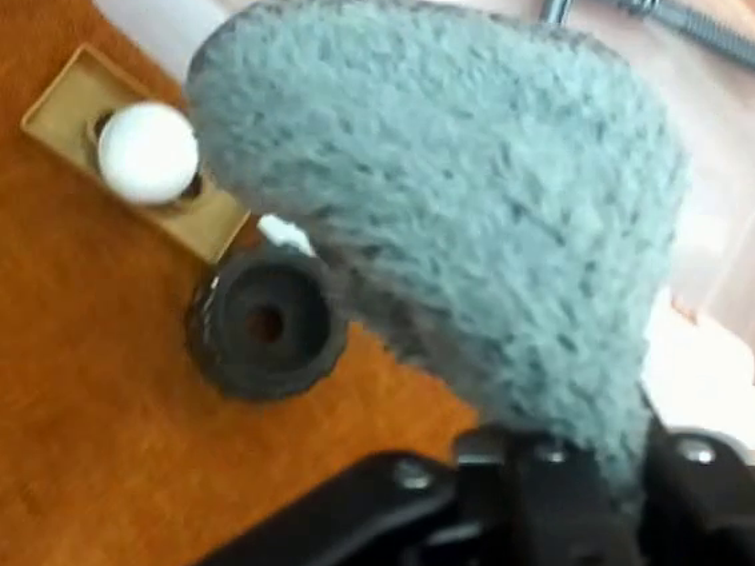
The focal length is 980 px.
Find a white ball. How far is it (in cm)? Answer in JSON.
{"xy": [148, 147], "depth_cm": 34.4}
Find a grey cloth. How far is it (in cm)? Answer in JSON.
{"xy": [444, 131], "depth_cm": 13.6}
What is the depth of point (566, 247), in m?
0.133
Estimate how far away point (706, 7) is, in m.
0.462
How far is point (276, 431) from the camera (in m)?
0.374
